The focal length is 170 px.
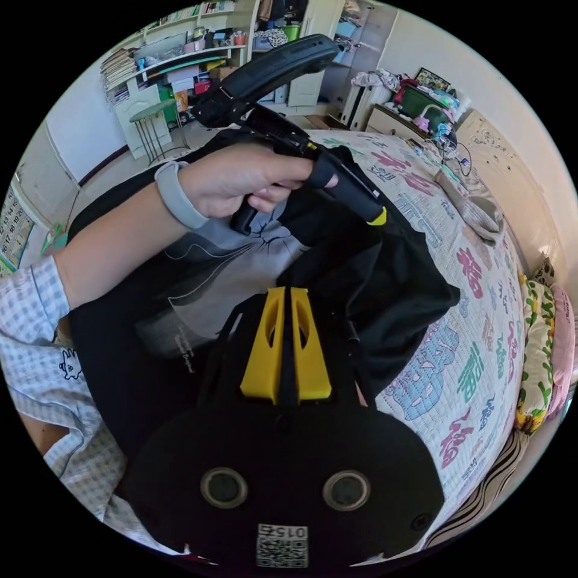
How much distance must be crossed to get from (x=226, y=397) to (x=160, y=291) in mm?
228

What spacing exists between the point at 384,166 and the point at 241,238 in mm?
514

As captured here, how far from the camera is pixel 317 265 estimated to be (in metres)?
0.234

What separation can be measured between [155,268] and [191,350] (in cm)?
14.2

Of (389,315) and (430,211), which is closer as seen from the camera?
(389,315)

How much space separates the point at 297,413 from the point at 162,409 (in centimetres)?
24.2

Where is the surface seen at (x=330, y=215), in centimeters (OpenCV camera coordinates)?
(7.3, -13.5, 27.2)

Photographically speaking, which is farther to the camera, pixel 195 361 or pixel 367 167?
pixel 367 167

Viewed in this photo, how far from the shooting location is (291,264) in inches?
9.36

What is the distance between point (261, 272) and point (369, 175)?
38.7 cm

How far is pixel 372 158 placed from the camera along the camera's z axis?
0.410 meters

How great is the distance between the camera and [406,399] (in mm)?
195

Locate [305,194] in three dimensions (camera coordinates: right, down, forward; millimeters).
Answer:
(32, -184, 285)

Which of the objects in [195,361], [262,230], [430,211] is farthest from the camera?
[430,211]

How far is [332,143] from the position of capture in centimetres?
40.7

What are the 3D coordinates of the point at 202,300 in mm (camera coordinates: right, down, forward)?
(-116, 10, 212)

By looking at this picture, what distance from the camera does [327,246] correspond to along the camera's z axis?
244 millimetres

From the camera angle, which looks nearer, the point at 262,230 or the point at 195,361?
the point at 195,361

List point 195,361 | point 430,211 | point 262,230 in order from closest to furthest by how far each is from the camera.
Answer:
point 195,361 → point 262,230 → point 430,211

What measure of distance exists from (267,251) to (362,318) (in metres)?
0.163

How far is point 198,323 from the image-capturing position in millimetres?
203

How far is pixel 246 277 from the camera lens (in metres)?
0.227

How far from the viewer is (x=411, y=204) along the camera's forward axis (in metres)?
0.337
